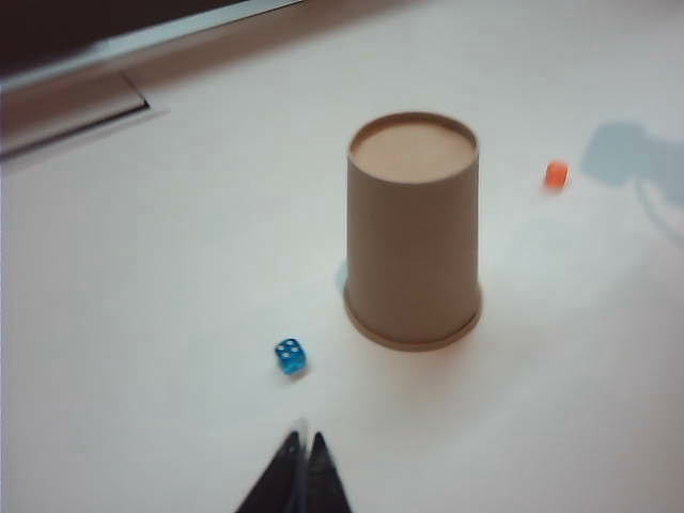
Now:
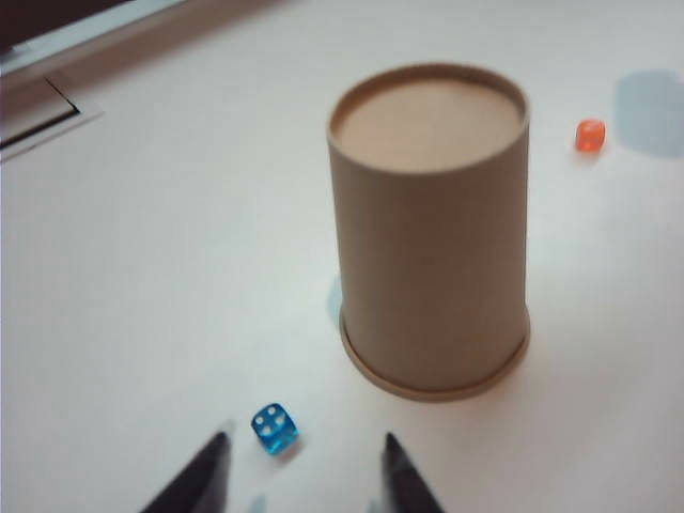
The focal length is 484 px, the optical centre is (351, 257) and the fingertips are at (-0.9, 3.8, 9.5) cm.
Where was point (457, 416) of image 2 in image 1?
[421, 362]
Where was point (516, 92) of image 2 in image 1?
[473, 137]
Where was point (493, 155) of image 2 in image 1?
[453, 174]
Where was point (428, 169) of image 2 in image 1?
[410, 181]
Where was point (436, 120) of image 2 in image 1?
[421, 150]
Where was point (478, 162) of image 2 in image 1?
[443, 179]
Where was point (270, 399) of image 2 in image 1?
[289, 335]
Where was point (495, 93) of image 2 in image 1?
[460, 136]
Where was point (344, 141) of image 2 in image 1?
[358, 158]
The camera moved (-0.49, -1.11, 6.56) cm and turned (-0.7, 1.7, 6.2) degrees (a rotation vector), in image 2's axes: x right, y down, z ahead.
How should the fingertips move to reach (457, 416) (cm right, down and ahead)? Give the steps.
In image 1: (421, 362)
Lens distortion: small
With the camera's turn undone = (421, 362) rotated by (0.7, -1.7, -6.2) degrees = (417, 348)
Parallax in y = 348 - 416 = -68 px
Pixels from centre = 348 - 257 = 91 px
Depth = (focal length · move down - pixels from centre · move ahead) / parallax = (484 · (-1.11) - 91 · 6.56) / (-68) = (-537.24 - 596.96) / (-68) = -1134.2 / (-68) = 16.7 cm
Right of the camera = (x - centre x) · depth / focal length = (457 - 351) · 16.7 / 484 = 3.7 cm
Down from the camera = (y - centre y) · depth / focal length = (416 - 257) · 16.7 / 484 = 5.5 cm
Offset = (right, down, depth) - fingertips = (3.7, 5.5, 16.7) - (-0.9, 3.8, 9.5) = (4.6, 1.7, 7.2) cm
Between the fingers? no
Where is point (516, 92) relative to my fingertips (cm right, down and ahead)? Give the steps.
In image 1: (473, 137)
Lens distortion: small
With the camera's turn undone = (473, 137) rotated by (0.7, -1.7, -6.2) degrees = (444, 120)
Parallax in x = 444 - 516 = -72 px
Pixels from centre = 444 - 351 = 93 px
Depth = (focal length · move right - pixels from centre · move ahead) / parallax = (484 · (-0.49) - 93 · 6.56) / (-72) = (-237.16 - 610.08) / (-72) = -847.24 / (-72) = 11.8 cm
Right of the camera = (x - centre x) · depth / focal length = (516 - 351) · 11.8 / 484 = 4.0 cm
Down from the camera = (y - centre y) · depth / focal length = (92 - 257) · 11.8 / 484 = -4.0 cm
Offset = (right, down, depth) - fingertips = (4.0, -4.0, 11.8) - (-0.9, 3.8, 9.5) = (4.9, -7.8, 2.3) cm
Between the fingers? no
